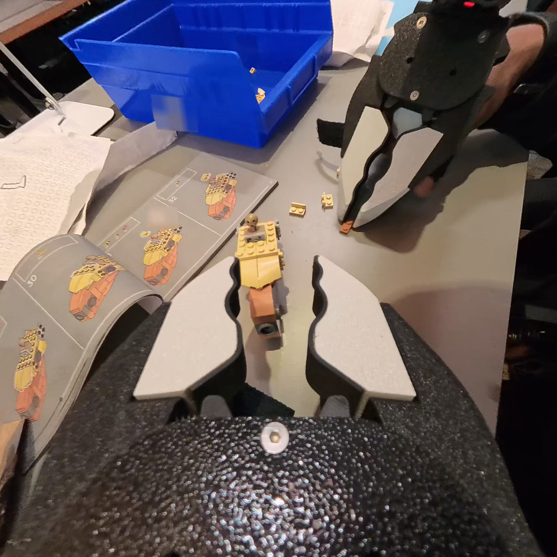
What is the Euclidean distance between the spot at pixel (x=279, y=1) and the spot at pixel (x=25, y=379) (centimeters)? ~53 cm.
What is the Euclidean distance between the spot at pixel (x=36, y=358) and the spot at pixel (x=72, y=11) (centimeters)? ~206 cm.
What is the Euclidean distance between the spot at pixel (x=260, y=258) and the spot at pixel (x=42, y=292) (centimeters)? ~19 cm.
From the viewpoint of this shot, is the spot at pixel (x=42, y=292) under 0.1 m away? No.
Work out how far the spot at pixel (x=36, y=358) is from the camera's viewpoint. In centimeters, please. ~19 cm.
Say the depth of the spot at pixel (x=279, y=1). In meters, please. ~0.33 m.
